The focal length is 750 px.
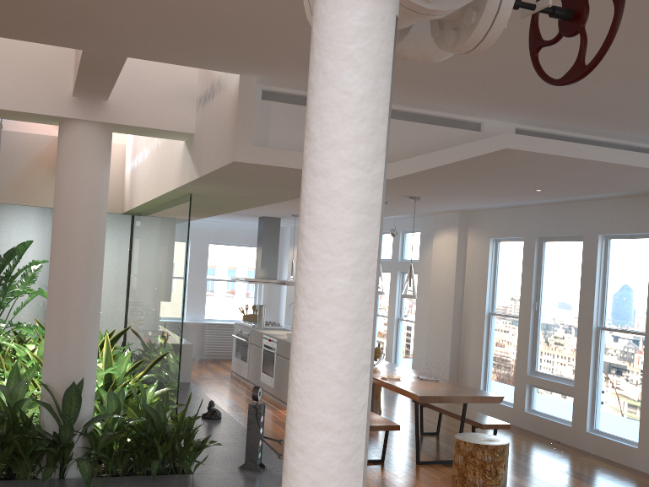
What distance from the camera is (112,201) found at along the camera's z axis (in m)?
8.81

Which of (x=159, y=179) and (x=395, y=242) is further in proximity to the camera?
(x=395, y=242)

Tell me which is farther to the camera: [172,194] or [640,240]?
[640,240]

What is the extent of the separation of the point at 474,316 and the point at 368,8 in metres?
9.64

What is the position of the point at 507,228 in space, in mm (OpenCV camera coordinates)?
(2358, -193, 9684)

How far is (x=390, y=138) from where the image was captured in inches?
168

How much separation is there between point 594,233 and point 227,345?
303 inches

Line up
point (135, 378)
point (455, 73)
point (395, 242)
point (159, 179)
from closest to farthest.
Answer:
point (455, 73), point (135, 378), point (159, 179), point (395, 242)

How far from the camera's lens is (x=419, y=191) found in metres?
6.81

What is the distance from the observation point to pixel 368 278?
88 cm

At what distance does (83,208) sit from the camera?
461 centimetres

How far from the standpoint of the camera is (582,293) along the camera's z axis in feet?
27.1

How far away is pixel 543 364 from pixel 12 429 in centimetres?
627

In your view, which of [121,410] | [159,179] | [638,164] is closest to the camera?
[638,164]

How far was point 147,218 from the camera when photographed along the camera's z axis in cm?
778

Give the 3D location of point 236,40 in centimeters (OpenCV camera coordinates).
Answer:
(-38, -87, 325)

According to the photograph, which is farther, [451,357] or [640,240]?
[451,357]

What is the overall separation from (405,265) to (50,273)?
819cm

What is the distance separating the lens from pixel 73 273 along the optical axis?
4.59 m

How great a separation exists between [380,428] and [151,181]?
9.87 feet

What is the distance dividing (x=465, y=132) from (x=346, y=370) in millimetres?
3744

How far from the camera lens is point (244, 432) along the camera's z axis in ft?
20.1

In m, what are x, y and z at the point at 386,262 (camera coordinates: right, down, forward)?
(1.06, 0.34, 12.94)
